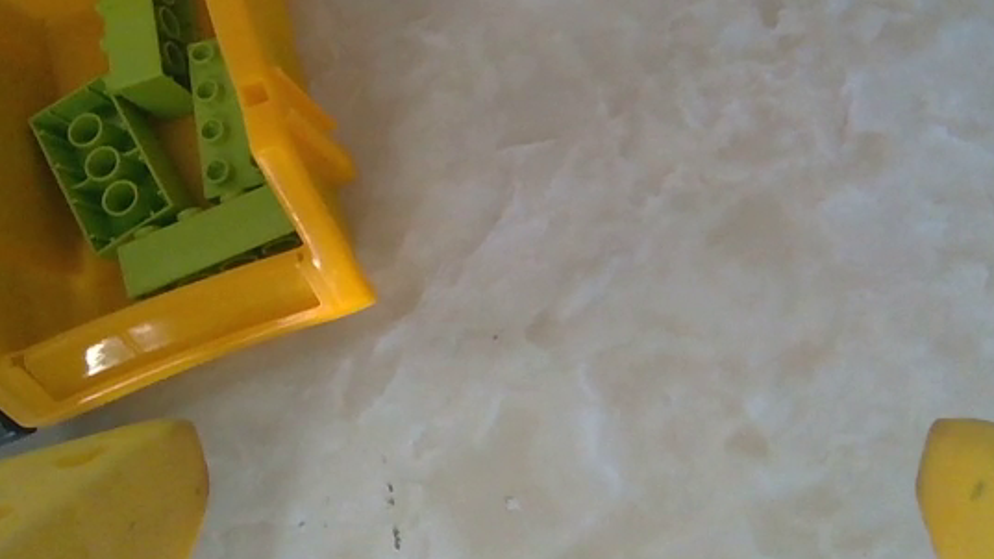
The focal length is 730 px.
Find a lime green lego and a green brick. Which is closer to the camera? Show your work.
Lime green lego: pixel (145, 2), depth ~ 26.8 cm
Green brick: pixel (248, 228), depth ~ 23.9 cm
Depths: 23.9 < 26.8
Closer: green brick
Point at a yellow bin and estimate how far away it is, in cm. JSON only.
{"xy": [60, 341], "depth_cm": 22.1}
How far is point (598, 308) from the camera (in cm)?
25.7
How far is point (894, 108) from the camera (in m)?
0.27
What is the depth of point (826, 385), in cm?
24.3
